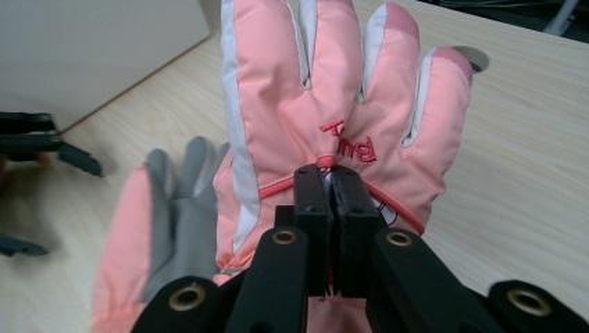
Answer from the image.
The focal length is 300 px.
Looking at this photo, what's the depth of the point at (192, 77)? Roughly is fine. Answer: Roughly 15 in.
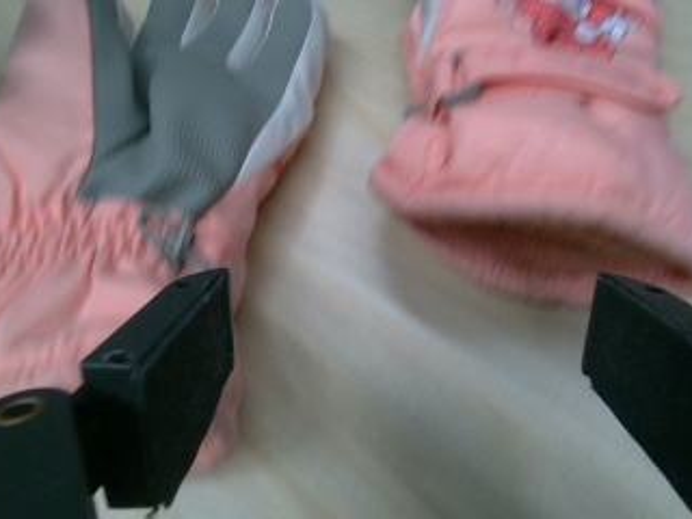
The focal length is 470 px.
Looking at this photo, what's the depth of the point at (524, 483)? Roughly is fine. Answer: Roughly 5 in.
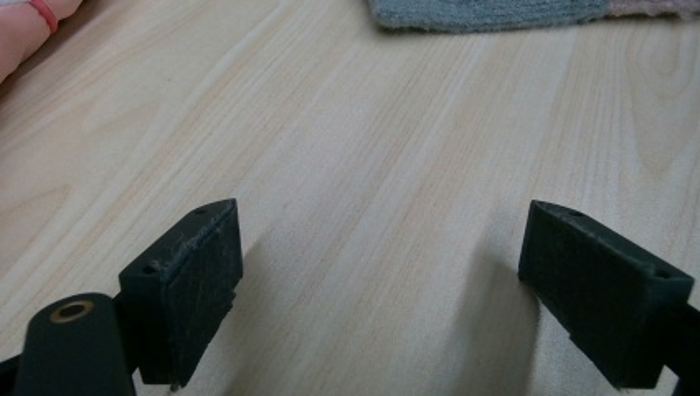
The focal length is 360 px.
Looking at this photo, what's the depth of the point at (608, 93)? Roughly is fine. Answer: Roughly 5 in.
